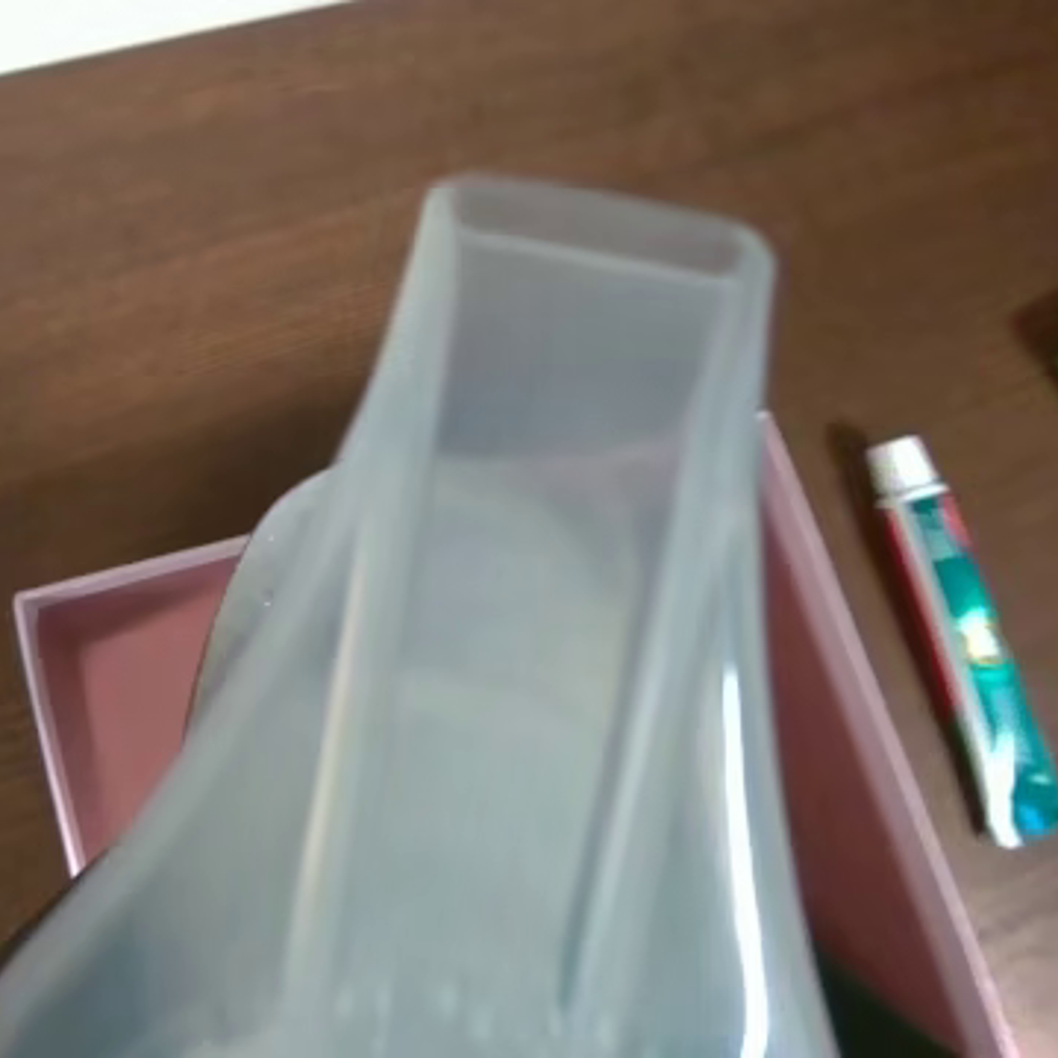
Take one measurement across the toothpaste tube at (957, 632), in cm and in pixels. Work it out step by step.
True span ≈ 14.5 cm
Edge pixels: (883, 444), (1037, 835)
Apparent span = √((1037 − 883)² + (835 − 444)²) = 420 px
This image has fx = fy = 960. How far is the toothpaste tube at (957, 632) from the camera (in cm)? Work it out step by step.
Distance from the camera = focal length × true span / apparent span = 960 × 14.5 / 420 = 33.1 cm
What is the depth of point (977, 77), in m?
0.425
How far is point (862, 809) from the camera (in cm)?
24.8
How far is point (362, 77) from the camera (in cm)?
36.9
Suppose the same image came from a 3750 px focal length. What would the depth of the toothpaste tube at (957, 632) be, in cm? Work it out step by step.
Distance from the camera = focal length × true span / apparent span = 3750 × 14.5 / 420 = 129.5 cm
